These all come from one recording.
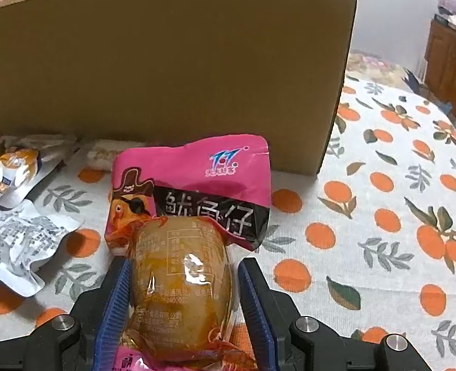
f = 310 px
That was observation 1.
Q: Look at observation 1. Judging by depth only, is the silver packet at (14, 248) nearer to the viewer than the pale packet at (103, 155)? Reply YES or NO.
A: YES
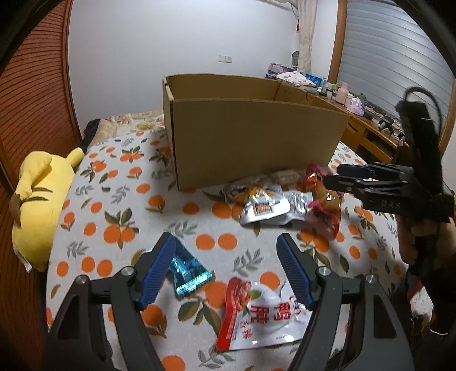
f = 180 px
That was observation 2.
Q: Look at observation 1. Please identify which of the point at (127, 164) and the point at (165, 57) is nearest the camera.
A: The point at (127, 164)
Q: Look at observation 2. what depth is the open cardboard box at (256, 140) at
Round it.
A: 21 centimetres
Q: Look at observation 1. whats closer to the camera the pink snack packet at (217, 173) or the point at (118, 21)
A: The pink snack packet at (217, 173)
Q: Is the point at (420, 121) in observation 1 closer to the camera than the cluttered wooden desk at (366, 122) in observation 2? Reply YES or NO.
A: YES
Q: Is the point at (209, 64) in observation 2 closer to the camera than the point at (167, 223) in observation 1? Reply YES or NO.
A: NO
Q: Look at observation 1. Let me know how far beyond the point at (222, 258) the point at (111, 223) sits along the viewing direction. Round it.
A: 2 centimetres
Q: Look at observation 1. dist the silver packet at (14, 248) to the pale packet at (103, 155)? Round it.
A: 9 centimetres
